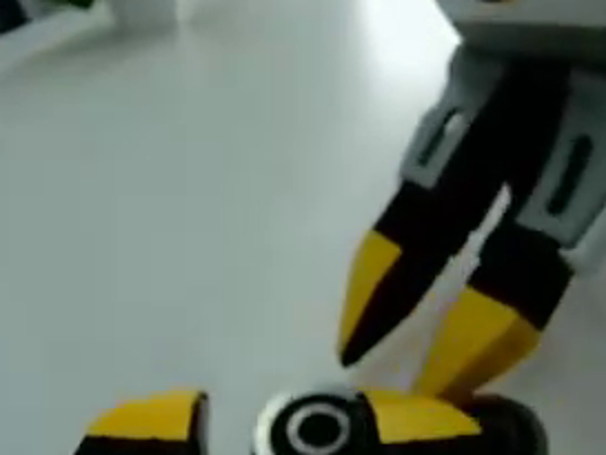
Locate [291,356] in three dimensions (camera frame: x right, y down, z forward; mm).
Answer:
(-4, 52, 185)

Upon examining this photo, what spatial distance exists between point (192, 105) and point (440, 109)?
0.29m

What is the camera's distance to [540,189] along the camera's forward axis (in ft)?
0.42

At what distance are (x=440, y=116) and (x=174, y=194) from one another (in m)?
0.18

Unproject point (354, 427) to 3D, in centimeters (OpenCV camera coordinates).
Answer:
(1.6, 6.2, 13.6)

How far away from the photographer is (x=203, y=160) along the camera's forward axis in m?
0.32

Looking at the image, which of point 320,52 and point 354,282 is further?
point 320,52

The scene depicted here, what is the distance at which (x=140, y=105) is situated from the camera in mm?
421

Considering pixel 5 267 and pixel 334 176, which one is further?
pixel 334 176

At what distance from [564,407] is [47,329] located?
0.23 metres

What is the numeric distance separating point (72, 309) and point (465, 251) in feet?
0.64

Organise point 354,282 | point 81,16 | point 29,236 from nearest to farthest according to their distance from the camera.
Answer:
point 354,282
point 29,236
point 81,16

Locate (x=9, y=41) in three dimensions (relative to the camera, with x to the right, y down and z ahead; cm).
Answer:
(-65.7, -40.3, 84.8)

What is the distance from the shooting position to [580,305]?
0.623ft

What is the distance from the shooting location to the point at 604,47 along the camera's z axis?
112 millimetres

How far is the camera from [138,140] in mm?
358

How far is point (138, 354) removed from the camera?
187 millimetres

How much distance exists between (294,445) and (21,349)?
0.456 feet

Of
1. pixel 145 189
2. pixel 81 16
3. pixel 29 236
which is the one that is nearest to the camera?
pixel 29 236

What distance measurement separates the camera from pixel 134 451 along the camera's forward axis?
0.08 metres

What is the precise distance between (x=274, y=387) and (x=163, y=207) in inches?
5.79

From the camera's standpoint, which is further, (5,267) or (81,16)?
(81,16)

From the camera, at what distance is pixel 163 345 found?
7.56 inches
